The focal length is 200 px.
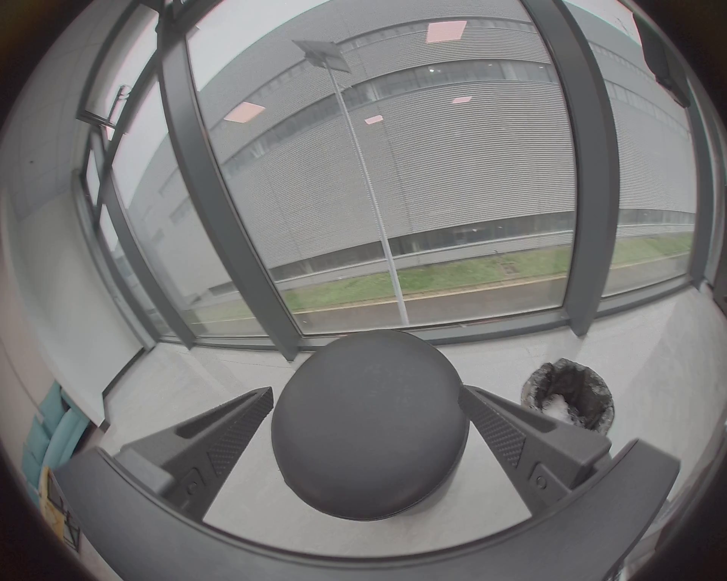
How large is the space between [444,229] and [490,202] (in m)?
0.191

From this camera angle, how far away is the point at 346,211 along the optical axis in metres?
0.702

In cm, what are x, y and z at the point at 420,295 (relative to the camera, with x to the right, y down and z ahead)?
(24.6, 1.5, 83.7)

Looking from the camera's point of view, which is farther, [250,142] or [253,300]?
[253,300]

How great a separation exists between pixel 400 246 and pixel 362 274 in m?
0.203

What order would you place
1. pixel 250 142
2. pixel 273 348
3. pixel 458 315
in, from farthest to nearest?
pixel 273 348 → pixel 458 315 → pixel 250 142

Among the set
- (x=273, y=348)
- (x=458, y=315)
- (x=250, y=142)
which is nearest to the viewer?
(x=250, y=142)

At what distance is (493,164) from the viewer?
504 mm

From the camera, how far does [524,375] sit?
57.9 centimetres

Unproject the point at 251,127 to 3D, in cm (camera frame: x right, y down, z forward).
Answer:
(-44.3, -64.7, 56.6)

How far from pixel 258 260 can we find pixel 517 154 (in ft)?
3.778

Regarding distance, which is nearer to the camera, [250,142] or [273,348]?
[250,142]

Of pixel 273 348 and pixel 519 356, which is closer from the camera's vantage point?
pixel 519 356

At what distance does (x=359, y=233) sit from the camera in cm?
74.0

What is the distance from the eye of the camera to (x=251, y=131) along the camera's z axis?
576 mm

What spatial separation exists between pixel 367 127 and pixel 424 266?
1.785 feet

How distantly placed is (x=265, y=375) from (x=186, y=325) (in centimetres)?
130.9

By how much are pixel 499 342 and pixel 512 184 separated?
63.6 centimetres

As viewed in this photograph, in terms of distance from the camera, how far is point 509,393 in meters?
0.550

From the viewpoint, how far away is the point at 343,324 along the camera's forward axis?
1.027 m

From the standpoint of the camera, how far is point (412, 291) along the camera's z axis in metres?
0.834

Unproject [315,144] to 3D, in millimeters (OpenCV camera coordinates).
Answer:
(-169, -519, 584)

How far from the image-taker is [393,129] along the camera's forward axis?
0.517 metres
